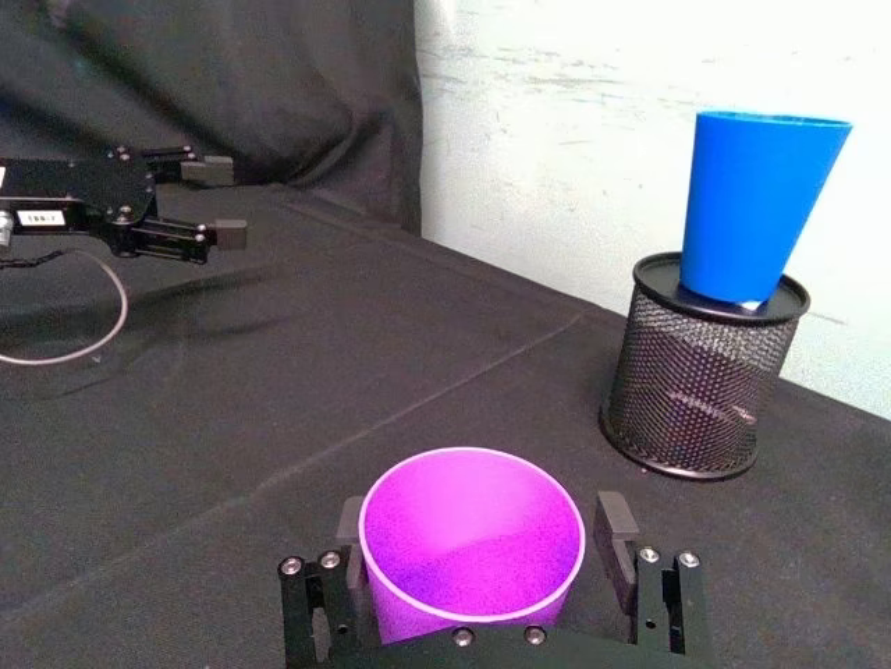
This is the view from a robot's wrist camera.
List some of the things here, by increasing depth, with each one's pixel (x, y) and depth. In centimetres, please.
blue cup: [756, 180], 23.2 cm
black mesh pen holder: [695, 374], 26.7 cm

